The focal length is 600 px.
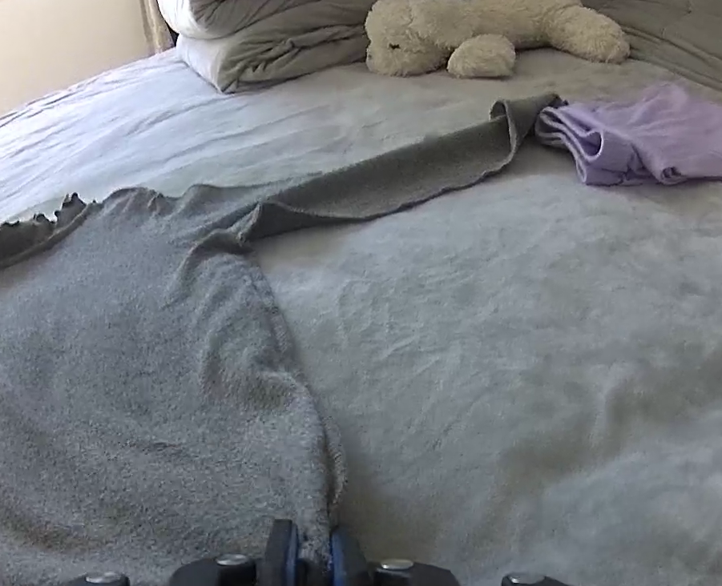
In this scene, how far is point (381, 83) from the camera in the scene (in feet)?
2.211

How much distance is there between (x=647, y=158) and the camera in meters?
0.368

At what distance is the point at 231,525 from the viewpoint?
0.186m

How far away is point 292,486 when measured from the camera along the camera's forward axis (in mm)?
192

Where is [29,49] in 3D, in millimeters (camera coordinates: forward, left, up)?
(2177, 1406, 1139)

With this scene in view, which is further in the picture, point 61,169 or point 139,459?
point 61,169

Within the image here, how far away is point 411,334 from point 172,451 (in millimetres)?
120

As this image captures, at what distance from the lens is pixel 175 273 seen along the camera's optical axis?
35.5 cm

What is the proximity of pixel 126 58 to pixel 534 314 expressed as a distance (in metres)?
2.588

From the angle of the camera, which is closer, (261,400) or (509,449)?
(509,449)

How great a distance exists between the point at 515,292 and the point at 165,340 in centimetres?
18.2

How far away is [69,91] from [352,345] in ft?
4.681

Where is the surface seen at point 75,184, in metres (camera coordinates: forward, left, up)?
(0.598, 0.309, 0.129)

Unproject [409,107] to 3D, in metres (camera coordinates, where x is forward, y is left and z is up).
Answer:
(0.582, -0.050, 0.188)

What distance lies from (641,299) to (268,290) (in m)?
0.195

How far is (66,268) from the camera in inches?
16.11

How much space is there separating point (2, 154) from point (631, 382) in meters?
1.021

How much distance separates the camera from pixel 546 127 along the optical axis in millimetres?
455

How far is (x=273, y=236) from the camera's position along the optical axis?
0.384 m

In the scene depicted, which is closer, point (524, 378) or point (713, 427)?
point (713, 427)

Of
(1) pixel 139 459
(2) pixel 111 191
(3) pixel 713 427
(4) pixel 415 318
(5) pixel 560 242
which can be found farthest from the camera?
(2) pixel 111 191

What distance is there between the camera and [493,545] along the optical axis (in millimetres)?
172

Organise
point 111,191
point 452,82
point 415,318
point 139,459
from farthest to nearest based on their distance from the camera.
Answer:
point 452,82
point 111,191
point 415,318
point 139,459
